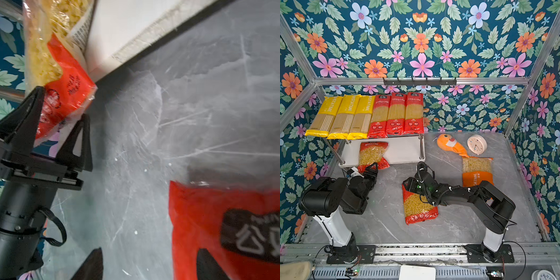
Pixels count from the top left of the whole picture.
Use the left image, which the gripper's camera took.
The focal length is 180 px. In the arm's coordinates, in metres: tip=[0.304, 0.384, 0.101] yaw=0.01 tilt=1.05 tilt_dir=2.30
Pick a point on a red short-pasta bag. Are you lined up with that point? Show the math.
Red short-pasta bag: at (57, 55)
Going straight down, the gripper lands at: (194, 244)
Gap right in the image ~ -0.105 m
Gap up in the image ~ 0.170 m
Image right, in the arm's axes = (cos(yaw), sin(yaw)) = (cos(0.01), sin(0.01)) = (1.000, 0.010)
Image up, in the arm's axes = (-sin(yaw), cos(yaw)) = (-0.010, 1.000)
Move = gap right * image right + gap up * image up = -0.105 * (1.000, 0.010) + 0.170 * (-0.010, 1.000) = (-0.107, 0.169) m
Target = tip + move = (0.304, 0.384) + (-0.107, 0.169) = (0.197, 0.553) m
Distance to move = sqrt((-0.107)**2 + 0.169**2) = 0.200 m
Lined up (within 0.02 m)? 0.200 >= 0.02, so no
